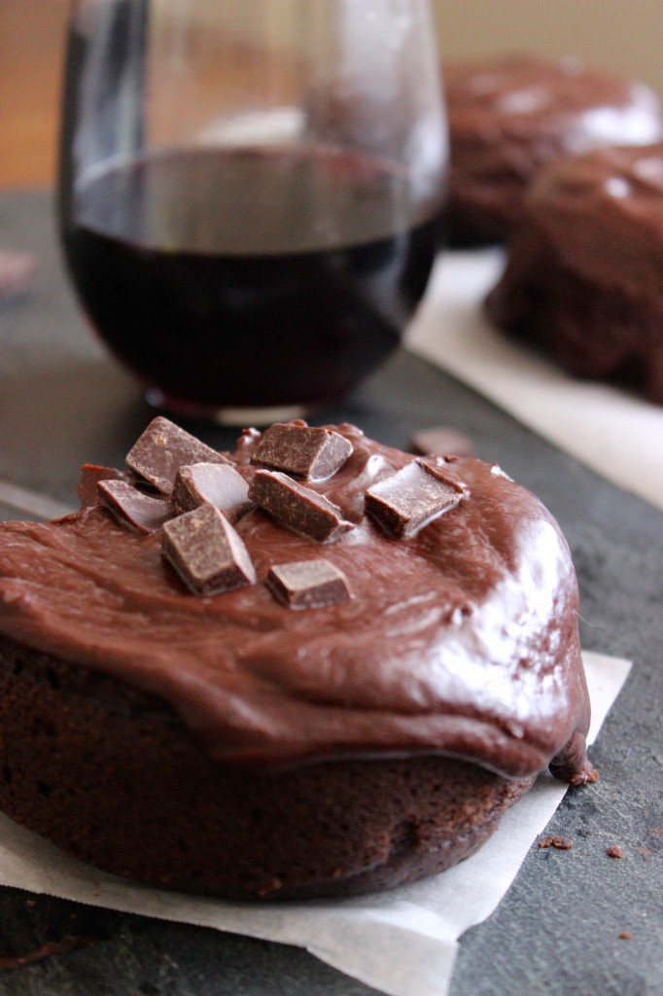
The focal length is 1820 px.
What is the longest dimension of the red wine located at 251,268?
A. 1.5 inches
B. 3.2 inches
B.
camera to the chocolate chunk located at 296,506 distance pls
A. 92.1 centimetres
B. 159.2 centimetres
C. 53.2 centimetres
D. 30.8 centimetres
D.
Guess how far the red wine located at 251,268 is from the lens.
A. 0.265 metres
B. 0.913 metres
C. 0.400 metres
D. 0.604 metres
C.
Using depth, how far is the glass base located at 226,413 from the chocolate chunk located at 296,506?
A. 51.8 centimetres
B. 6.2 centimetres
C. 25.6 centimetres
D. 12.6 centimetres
D.
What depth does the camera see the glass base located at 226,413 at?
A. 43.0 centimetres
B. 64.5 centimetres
A.
